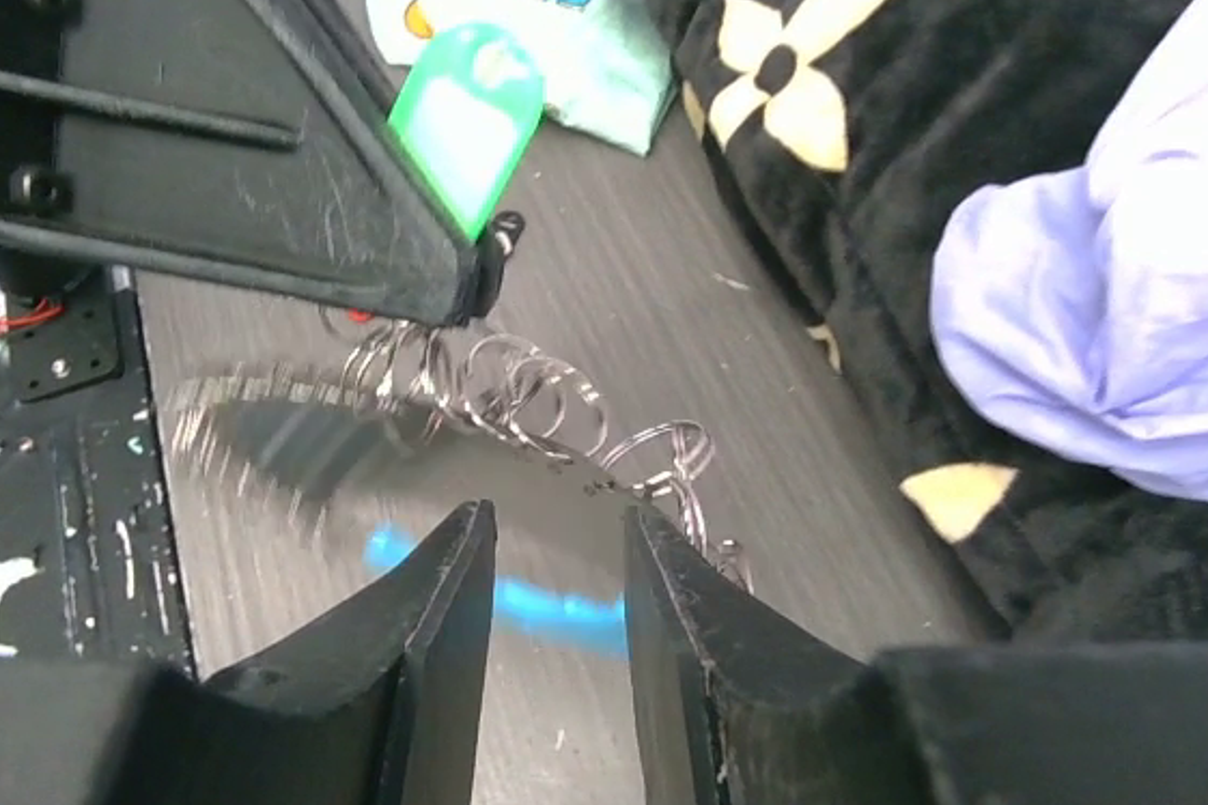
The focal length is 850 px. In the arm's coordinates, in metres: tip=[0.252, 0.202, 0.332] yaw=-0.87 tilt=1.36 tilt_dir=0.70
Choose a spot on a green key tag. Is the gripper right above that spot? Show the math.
Green key tag: pixel (468, 108)
Where the gripper would land: (582, 744)
Error right in the picture ~ -0.011 m
Error up in the picture ~ 0.047 m
Picture right, in the arm's axes = (cos(yaw), sin(yaw)) = (cos(-0.87), sin(-0.87)) = (0.645, -0.764)
Picture up, in the arm's axes = (-sin(yaw), cos(yaw)) = (0.764, 0.645)
Move = error right * picture right + error up * picture up = -0.011 * (0.645, -0.764) + 0.047 * (0.764, 0.645) = (0.029, 0.039) m
Goal = tip + move = (0.252, 0.202) + (0.029, 0.039) = (0.281, 0.241) m
Distance to move = sqrt(0.029**2 + 0.039**2) = 0.049 m
Lined up (within 0.02 m)? 0.049 >= 0.02, so no
